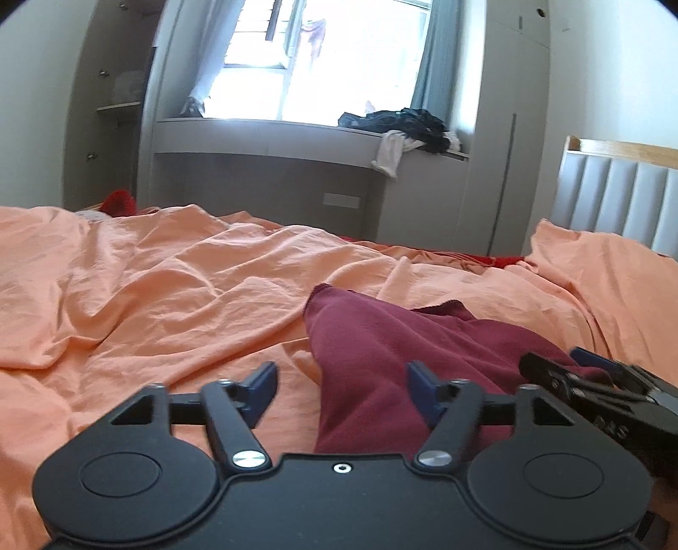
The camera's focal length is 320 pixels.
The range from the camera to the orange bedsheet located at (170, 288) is 1.2 feet.
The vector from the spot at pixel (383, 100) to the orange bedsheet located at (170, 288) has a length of 7.6 feet.
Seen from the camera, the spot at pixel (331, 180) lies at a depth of 6.8 feet.
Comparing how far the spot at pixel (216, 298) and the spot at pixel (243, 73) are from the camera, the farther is the spot at pixel (243, 73).
